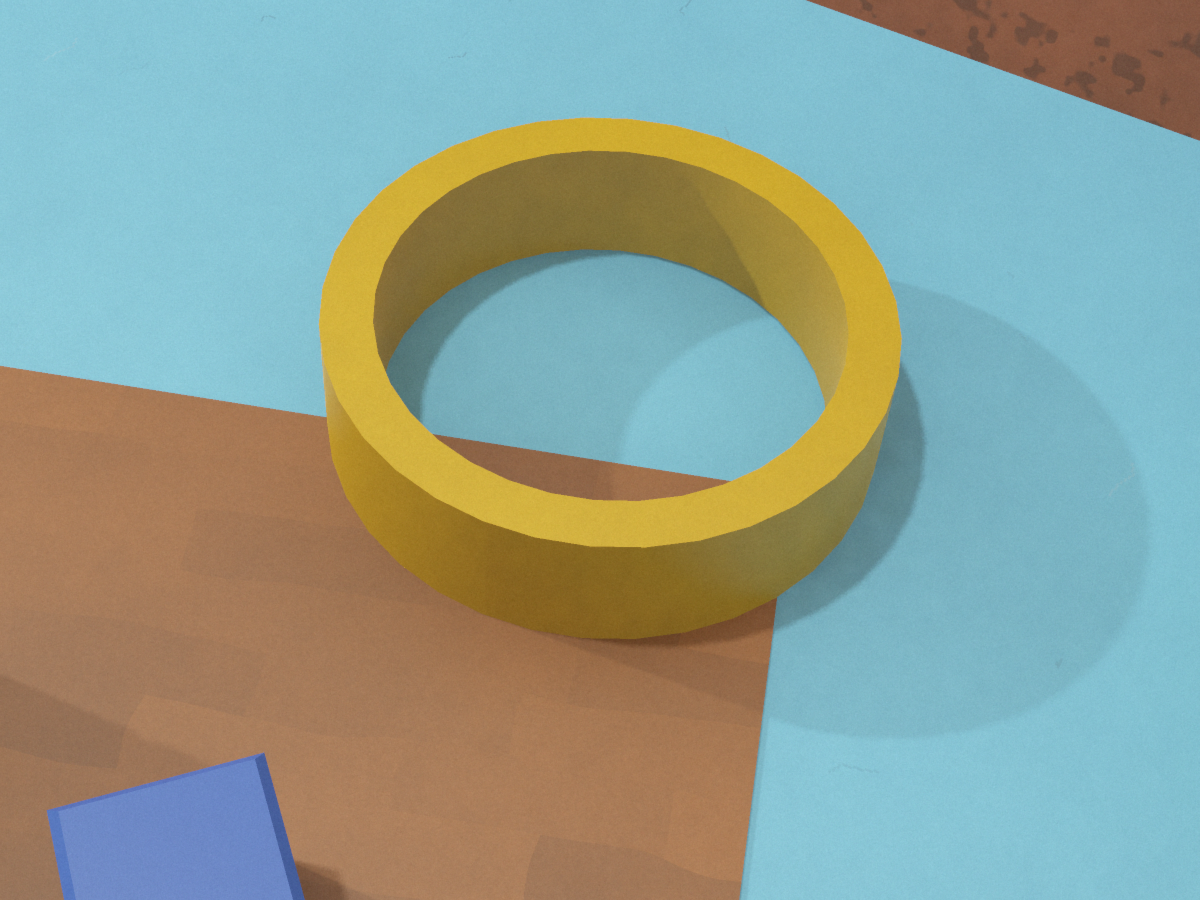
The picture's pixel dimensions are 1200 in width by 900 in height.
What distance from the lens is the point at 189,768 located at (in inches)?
11.32

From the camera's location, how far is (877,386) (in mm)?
309

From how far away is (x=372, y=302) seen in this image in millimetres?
315

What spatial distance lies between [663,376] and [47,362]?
10.5 centimetres

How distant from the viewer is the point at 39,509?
0.315m

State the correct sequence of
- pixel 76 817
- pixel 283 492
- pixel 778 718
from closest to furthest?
pixel 76 817, pixel 778 718, pixel 283 492

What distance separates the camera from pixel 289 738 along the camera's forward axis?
0.292m

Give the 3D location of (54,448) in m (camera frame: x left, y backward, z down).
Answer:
(0.089, -0.323, 0.000)

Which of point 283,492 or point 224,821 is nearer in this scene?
point 224,821

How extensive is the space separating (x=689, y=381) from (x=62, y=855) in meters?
0.140

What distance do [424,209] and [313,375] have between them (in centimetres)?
3.5

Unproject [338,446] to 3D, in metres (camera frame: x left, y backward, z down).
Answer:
(0.042, -0.314, -0.001)

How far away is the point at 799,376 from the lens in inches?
13.49

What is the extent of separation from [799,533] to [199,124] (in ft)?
0.489

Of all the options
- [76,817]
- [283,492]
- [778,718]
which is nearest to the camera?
[76,817]

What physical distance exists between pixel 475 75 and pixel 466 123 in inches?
0.56

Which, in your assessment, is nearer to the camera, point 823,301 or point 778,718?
point 778,718

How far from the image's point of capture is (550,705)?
0.976ft

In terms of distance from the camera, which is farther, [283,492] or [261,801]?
[283,492]

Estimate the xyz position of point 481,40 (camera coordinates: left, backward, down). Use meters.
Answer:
(0.024, -0.395, -0.082)

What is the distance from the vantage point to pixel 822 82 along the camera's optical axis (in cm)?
39.2

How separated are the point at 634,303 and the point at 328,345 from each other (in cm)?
6.6

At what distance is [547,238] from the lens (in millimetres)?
355
